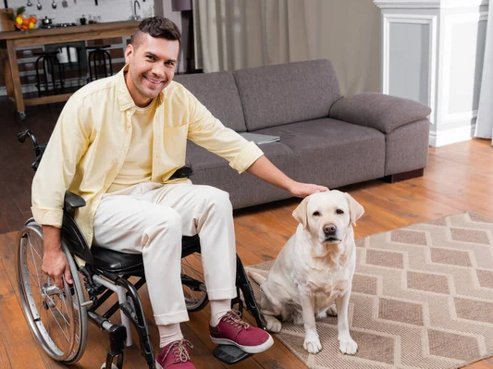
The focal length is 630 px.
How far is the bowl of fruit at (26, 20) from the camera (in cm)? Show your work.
Opposite edges: (13, 18), (37, 18)
Actual size ≈ 25.9 cm
Size in the image = 37 − 13 = 24 px
Depth = focal length × actual size ÷ size in the image = 630 × 25.9 ÷ 24 = 679.9 cm
